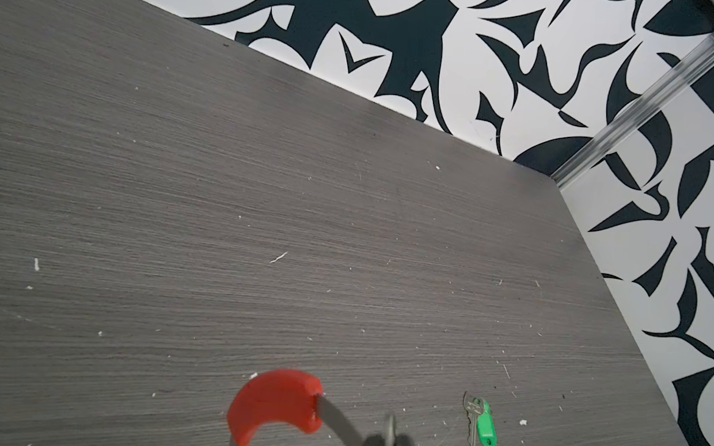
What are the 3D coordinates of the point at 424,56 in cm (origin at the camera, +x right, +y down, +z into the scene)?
(11.9, -26.7, 66.9)

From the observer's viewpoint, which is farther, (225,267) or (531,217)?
(531,217)

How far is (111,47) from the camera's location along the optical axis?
462 millimetres

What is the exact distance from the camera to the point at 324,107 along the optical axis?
23.81 inches

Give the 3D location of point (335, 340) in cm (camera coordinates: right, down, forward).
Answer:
(-1.9, 11.0, 38.3)

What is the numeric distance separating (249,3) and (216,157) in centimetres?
26.4

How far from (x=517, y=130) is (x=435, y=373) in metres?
0.592

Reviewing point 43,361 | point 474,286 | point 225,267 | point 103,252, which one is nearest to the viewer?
point 43,361

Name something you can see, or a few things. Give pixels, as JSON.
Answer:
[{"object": "red sleeve", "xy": [276, 406]}]

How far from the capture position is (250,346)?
0.342 meters

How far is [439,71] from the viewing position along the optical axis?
2.279 ft

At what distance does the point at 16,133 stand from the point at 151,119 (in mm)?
109

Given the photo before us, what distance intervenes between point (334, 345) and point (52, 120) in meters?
0.324

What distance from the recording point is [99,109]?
408 mm

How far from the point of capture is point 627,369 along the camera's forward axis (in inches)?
23.90

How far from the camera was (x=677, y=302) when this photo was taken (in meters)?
0.681

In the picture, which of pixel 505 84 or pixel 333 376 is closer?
pixel 333 376

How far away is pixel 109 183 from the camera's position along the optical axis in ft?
1.204
